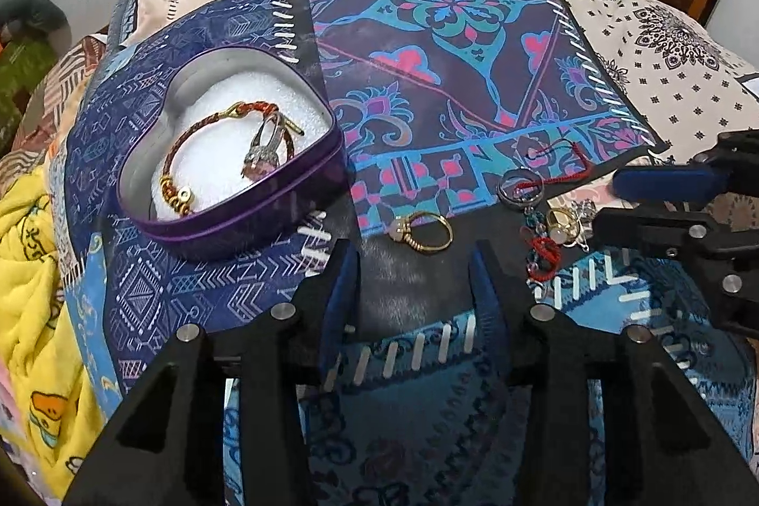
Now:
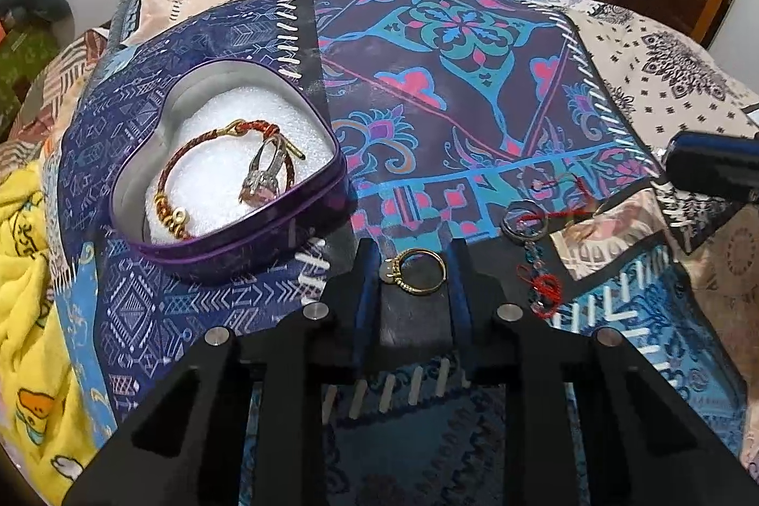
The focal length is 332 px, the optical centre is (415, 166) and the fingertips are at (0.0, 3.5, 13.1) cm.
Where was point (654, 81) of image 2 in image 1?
[648, 53]
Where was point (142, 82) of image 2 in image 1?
[144, 77]
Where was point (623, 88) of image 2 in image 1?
[616, 61]
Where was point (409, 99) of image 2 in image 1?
[404, 76]
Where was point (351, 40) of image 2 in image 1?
[345, 23]
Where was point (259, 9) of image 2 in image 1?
[255, 0]
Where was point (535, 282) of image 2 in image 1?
[535, 246]
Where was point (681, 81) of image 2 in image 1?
[674, 52]
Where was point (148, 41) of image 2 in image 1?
[147, 39]
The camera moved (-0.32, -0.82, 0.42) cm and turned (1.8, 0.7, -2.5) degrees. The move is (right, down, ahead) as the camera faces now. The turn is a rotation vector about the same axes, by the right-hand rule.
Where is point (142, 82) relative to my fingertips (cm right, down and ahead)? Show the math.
Match in image 1: (144, 77)
Lens distortion: too large to triangulate
Depth by eye ≈ 15.4 cm
Right of the camera ≈ -17.6 cm
Down from the camera ≈ -5.4 cm
Offset = (right, down, depth) - fingertips = (-17.6, -5.4, 15.4) - (0.0, 3.5, 13.1) = (-17.6, -8.9, 2.3) cm
If I closed now, would that point be between the fingertips? no
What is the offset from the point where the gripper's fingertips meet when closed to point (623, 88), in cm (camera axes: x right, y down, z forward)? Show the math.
Match in image 1: (616, 61)
Lens distortion: too large to triangulate
Depth by eye ≈ 21.7 cm
Right of the camera ≈ 16.3 cm
Down from the camera ≈ -6.1 cm
Offset = (right, down, depth) - fingertips = (16.3, -6.1, 21.7) - (0.0, 3.5, 13.1) = (16.3, -9.6, 8.6) cm
If I closed now, would that point be between the fingertips? no
